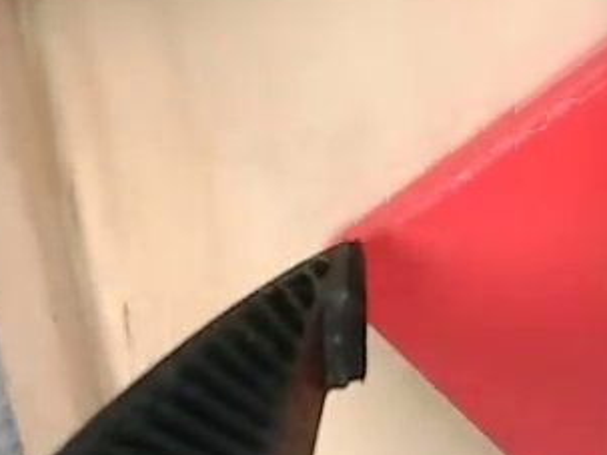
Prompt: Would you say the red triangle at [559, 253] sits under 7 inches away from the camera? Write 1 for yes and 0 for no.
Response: 1

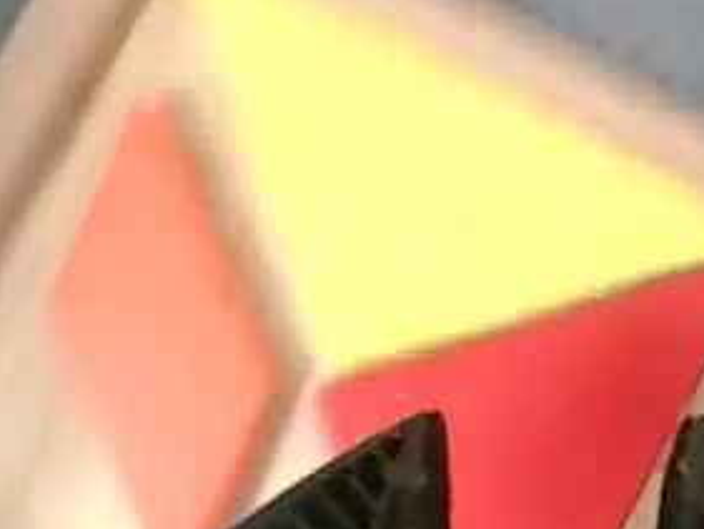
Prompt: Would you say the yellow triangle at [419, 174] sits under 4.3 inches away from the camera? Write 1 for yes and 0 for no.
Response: 0

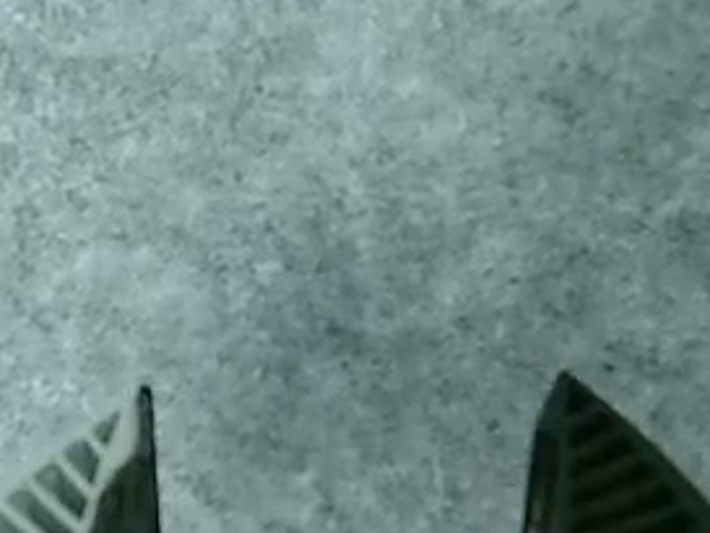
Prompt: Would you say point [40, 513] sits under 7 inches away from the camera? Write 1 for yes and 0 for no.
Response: 1

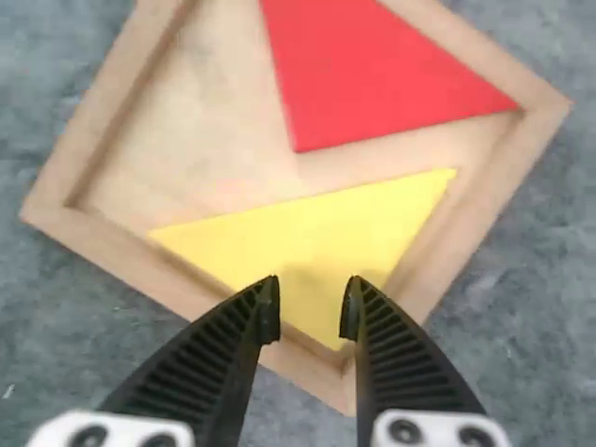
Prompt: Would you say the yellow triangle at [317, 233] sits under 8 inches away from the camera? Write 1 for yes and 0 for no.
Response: 1

